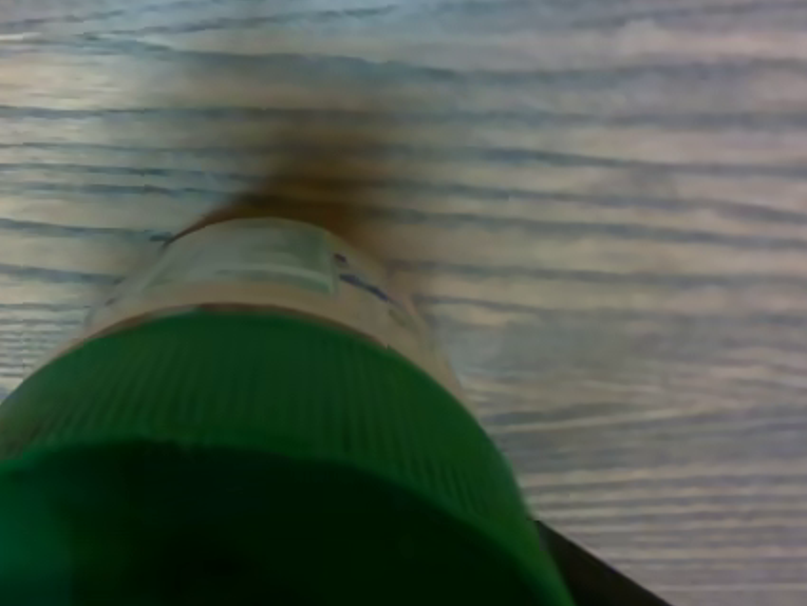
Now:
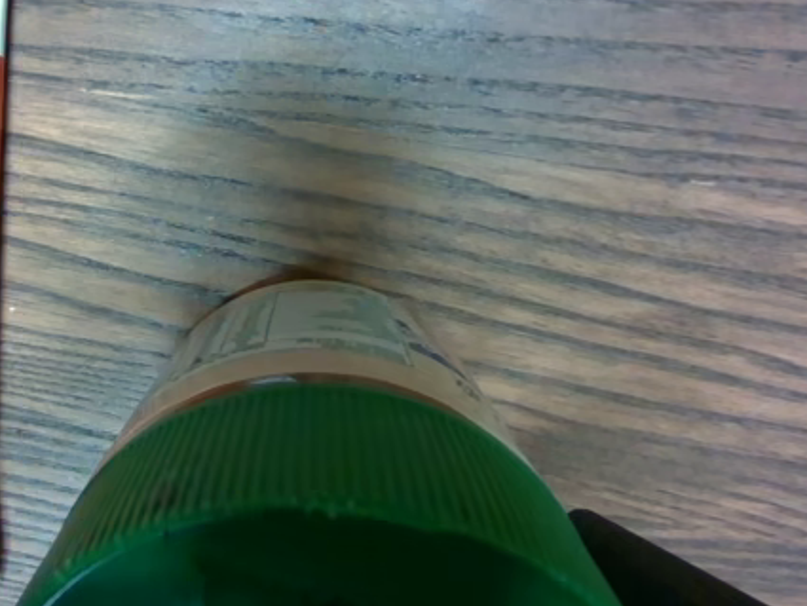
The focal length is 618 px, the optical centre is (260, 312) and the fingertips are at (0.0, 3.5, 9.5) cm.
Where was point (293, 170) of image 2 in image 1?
[198, 87]
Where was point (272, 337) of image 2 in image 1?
[188, 271]
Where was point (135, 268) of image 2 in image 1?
[57, 222]
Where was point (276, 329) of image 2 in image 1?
[196, 264]
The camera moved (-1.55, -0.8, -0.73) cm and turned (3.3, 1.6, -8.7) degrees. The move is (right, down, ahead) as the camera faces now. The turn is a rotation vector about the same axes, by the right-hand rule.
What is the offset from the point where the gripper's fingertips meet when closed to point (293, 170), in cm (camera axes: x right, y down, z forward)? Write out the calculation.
Same point in image 1: (198, 87)
Lens distortion: small
Without the rotation = (198, 87) rotated by (-3.3, -1.6, 8.7) degrees = (213, 118)
Shift in x = 213 - 293 = -80 px
Pixels from centre = 213 - 260 = -47 px
Depth = (focal length * move right - pixels from centre * move ahead) / shift = (618 * (-1.55) - (-47) * (-0.73)) / (-80) = (-957.9 - 34.31) / (-80) = -992.21 / (-80) = 12.4 cm
Right of the camera = (x - centre x) * depth / focal length = (293 - 260) * 12.4 / 618 = 0.7 cm
Down from the camera = (y - centre y) * depth / focal length = (170 - 312) * 12.4 / 618 = -2.8 cm
Offset = (right, down, depth) - fingertips = (0.7, -2.8, 12.4) - (0.0, 3.5, 9.5) = (0.7, -6.3, 2.9) cm
Between the fingers? no
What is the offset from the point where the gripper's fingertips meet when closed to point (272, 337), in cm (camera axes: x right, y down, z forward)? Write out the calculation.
Same point in image 1: (188, 271)
Lens distortion: small
Without the rotation = (188, 271) rotated by (-3.3, -1.6, 8.7) degrees = (175, 295)
Shift in x = 175 - 272 = -97 px
Pixels from centre = 175 - 260 = -85 px
Depth = (focal length * move right - pixels from centre * move ahead) / shift = (618 * (-1.55) - (-85) * (-0.73)) / (-97) = (-957.9 - 62.05) / (-97) = -1019.95 / (-97) = 10.5 cm
Right of the camera = (x - centre x) * depth / focal length = (272 - 260) * 10.5 / 618 = 0.2 cm
Down from the camera = (y - centre y) * depth / focal length = (337 - 312) * 10.5 / 618 = 0.4 cm
Offset = (right, down, depth) - fingertips = (0.2, 0.4, 10.5) - (0.0, 3.5, 9.5) = (0.2, -3.1, 1.0) cm
Between the fingers? no
